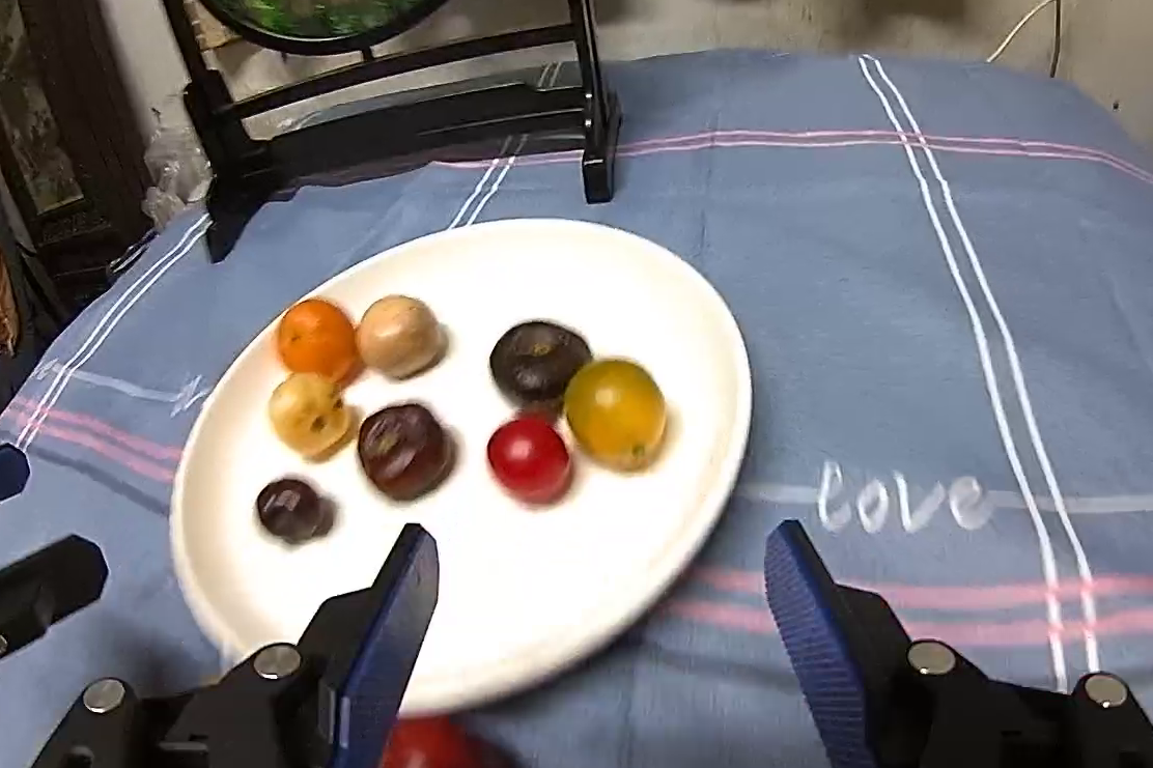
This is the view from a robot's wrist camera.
Q: If this photo were cropped to just its right half, would most of the blue cloth at pixel column 986, row 283 survive the crop?
A: Yes.
Q: Suppose the picture is shown in a mirror. Does the blue cloth at pixel column 986, row 283 then appear on the right?
A: No.
